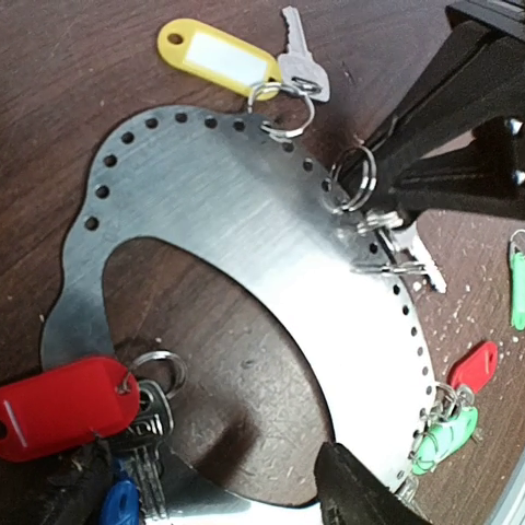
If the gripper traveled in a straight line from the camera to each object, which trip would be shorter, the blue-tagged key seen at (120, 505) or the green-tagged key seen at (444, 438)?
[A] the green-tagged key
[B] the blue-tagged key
B
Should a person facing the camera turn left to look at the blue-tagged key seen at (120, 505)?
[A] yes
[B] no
B
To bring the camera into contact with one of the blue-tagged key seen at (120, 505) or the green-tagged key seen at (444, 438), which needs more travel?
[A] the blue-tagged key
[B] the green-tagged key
B
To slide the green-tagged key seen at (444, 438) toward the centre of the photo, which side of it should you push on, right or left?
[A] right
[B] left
A
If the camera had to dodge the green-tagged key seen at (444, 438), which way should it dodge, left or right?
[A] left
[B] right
A
